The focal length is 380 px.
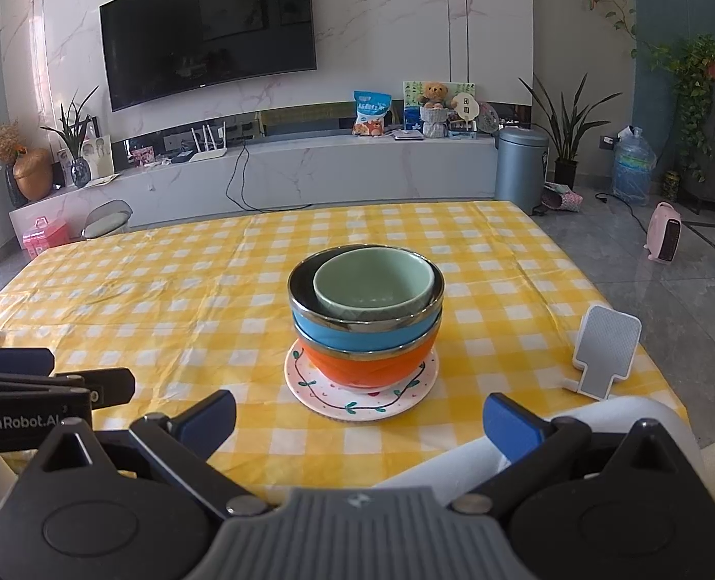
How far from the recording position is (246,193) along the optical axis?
6.163 feet

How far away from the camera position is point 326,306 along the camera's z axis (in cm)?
28.9

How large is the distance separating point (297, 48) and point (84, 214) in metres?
1.564

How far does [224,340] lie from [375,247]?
8.33 inches

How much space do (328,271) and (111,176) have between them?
2232mm

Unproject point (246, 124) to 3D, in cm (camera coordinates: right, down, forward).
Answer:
(-61.2, -92.0, 192.7)

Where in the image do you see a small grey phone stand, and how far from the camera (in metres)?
(606, 351), 0.322 metres

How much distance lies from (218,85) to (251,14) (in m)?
0.445

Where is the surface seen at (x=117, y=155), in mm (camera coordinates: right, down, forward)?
(-1499, -855, 1960)

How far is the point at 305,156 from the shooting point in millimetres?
1796

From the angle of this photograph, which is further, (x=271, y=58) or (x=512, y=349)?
(x=271, y=58)

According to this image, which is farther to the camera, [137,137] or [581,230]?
[137,137]

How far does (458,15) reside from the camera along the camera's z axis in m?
1.603

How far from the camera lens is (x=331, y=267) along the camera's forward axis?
33.8cm

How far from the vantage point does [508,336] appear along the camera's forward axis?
0.408 meters

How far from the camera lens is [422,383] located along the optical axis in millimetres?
338

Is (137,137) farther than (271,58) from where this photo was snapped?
Yes

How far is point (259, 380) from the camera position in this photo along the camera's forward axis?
1.225 feet
